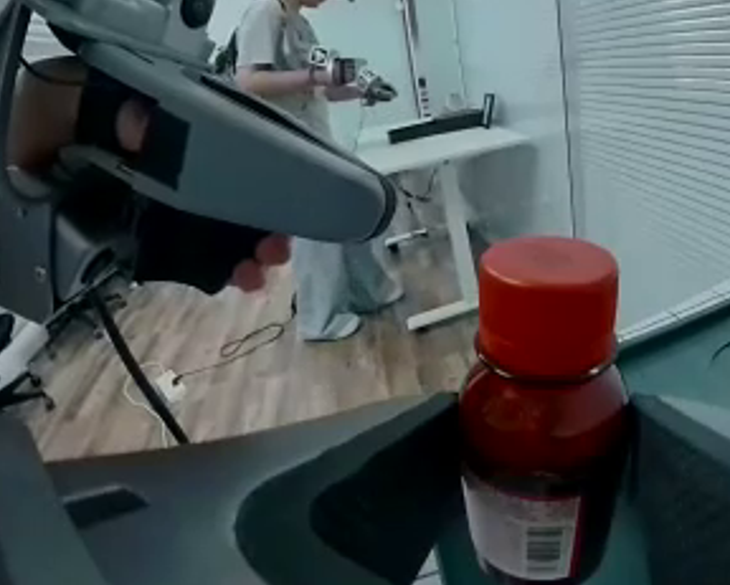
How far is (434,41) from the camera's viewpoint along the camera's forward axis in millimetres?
2373

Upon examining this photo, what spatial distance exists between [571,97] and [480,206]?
136.9cm

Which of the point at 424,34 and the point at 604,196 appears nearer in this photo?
the point at 604,196

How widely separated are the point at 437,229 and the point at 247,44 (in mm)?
1672

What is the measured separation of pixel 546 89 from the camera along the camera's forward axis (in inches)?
39.99

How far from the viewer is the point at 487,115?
153.8 cm

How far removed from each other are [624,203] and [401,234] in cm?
191.1

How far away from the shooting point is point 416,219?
274.5 cm

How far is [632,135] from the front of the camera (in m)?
0.673

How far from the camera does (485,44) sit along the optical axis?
1.440 meters

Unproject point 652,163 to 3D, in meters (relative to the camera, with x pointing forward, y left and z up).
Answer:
(0.632, -0.606, 0.272)

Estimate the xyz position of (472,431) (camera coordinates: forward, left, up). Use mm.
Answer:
(91, -24, -34)

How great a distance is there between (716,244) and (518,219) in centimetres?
117.4

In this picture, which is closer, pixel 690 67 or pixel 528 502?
pixel 528 502

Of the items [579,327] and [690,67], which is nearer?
[579,327]

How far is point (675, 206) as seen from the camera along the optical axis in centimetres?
59.9

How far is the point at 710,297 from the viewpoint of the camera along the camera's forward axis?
29.5 centimetres
